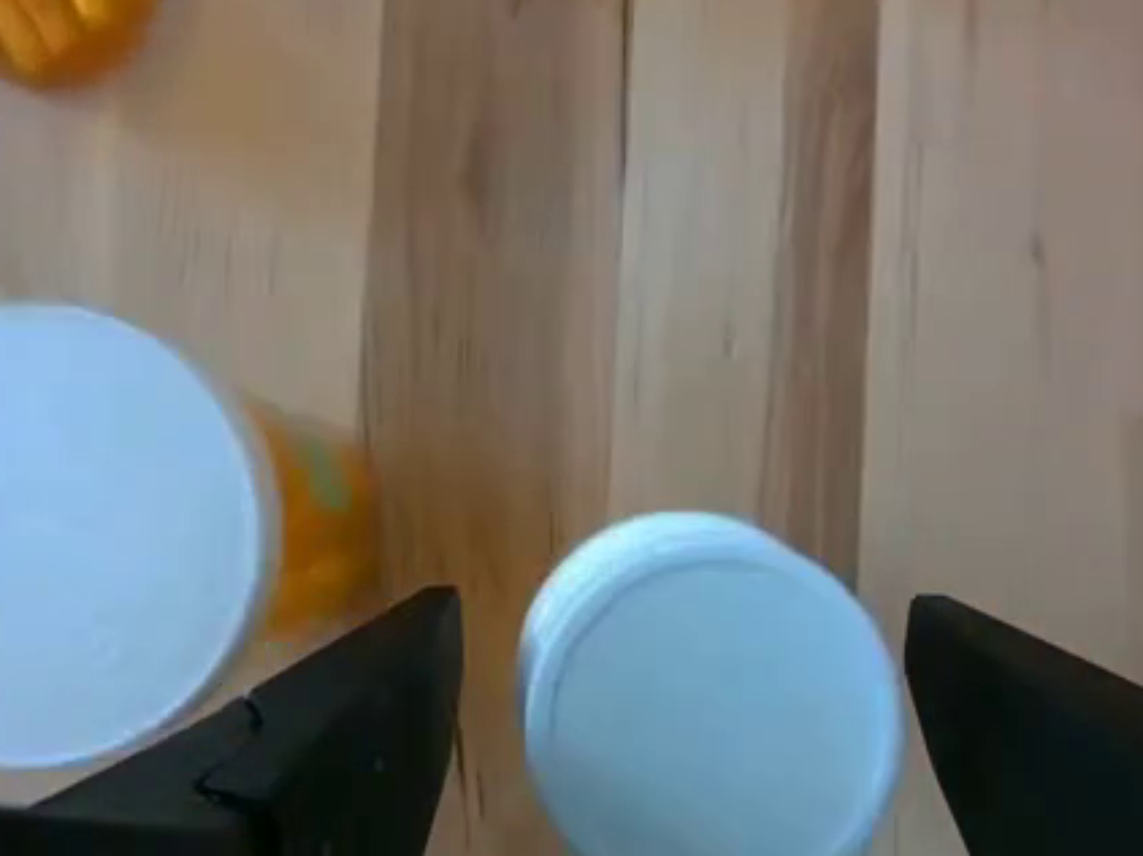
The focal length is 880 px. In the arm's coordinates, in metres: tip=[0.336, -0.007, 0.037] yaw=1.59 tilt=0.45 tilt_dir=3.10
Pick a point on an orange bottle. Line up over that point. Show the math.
Orange bottle: pixel (50, 36)
Going straight down, the gripper lands at: (699, 641)
Offset right in the picture ≈ -0.101 m
Offset up in the picture ≈ 0.095 m
Picture right, in the arm's axes = (cos(yaw), sin(yaw)) = (cos(1.59), sin(1.59)) = (-0.019, 1.000)
Picture up, in the arm's axes = (-sin(yaw), cos(yaw)) = (-1.000, -0.019)
Move = offset right × picture right + offset up × picture up = -0.101 × (-0.019, 1.000) + 0.095 × (-1.000, -0.019) = (-0.093, -0.103) m
New position = tip + move = (0.336, -0.007) + (-0.093, -0.103) = (0.243, -0.110) m
Length of the move = √((-0.093)² + (-0.103)²) = 0.139 m
Lined up already (within 0.02 m)? 0.139 ≥ 0.02, so no
